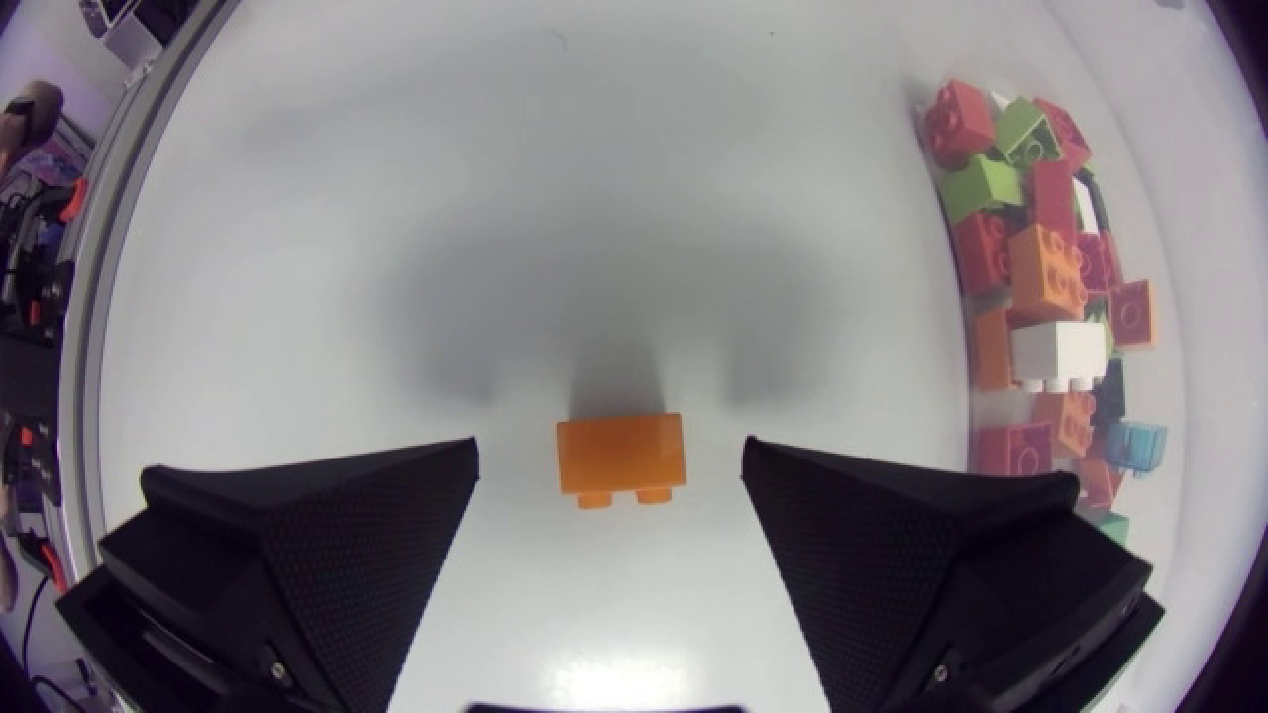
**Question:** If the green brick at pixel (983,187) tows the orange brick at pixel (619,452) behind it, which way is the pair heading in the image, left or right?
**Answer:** right

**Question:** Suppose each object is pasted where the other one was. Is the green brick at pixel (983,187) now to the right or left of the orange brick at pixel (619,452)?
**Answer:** left

